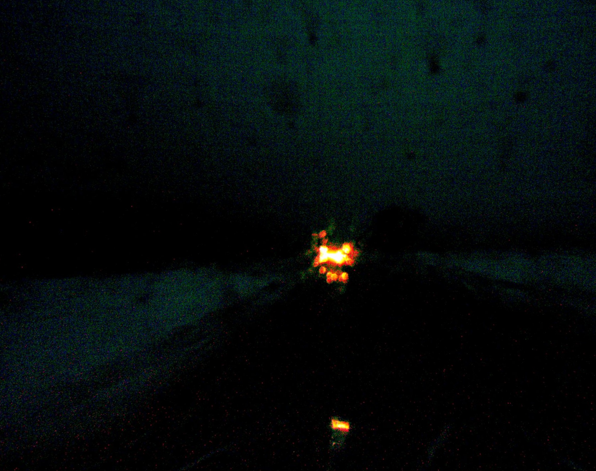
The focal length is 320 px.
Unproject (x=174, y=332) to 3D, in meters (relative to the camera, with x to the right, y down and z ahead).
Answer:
(-3.13, 2.54, 8.82)

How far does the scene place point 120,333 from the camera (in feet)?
32.0

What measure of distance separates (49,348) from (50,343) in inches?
19.6

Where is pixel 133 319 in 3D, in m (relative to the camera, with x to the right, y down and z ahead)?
(-5.47, 2.90, 11.78)

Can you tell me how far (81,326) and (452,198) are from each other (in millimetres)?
17537

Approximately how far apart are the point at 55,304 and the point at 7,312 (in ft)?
7.83

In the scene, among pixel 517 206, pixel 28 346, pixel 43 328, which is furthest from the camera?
pixel 43 328

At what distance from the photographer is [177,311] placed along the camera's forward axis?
1338 centimetres

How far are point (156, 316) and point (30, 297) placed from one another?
1566 centimetres

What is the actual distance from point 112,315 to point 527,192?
1401 centimetres

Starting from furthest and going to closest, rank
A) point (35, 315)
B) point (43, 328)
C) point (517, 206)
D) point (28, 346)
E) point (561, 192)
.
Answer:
point (35, 315) > point (43, 328) > point (28, 346) > point (517, 206) > point (561, 192)

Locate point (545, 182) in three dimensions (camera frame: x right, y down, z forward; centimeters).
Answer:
(552, -118, 658)

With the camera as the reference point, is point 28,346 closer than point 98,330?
Yes

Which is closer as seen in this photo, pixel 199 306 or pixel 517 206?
pixel 517 206

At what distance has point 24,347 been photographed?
8.59 meters

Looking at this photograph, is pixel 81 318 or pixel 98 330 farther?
pixel 81 318

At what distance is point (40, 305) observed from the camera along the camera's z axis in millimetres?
17531

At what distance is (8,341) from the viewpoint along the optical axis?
9.28 m

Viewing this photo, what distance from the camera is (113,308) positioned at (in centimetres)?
1516

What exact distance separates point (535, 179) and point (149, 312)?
1337 centimetres

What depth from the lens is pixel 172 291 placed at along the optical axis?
21243mm

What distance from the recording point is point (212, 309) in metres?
13.0

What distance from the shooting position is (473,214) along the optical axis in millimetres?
17155
